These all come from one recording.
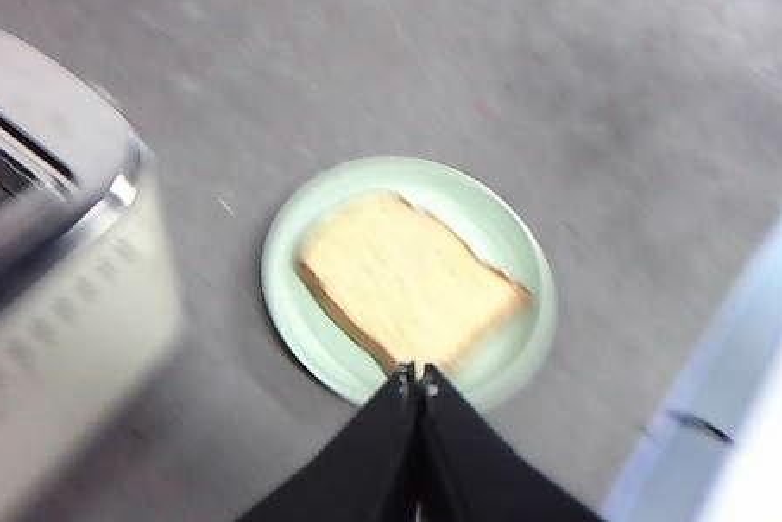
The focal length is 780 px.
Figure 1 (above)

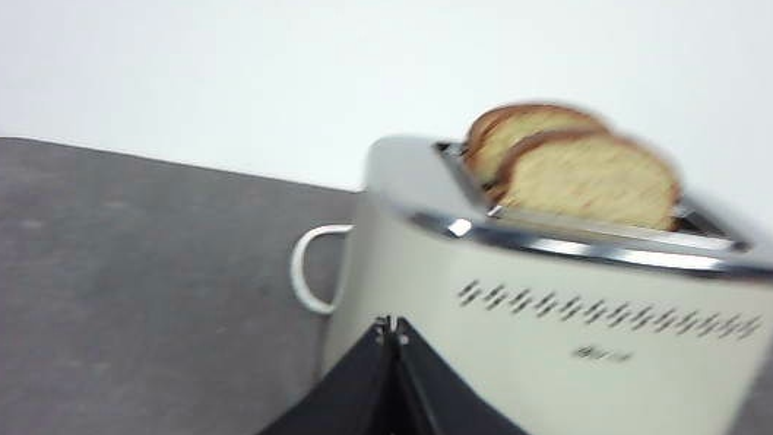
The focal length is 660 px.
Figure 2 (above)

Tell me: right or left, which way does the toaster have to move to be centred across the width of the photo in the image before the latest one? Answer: right
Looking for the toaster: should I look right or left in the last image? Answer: right
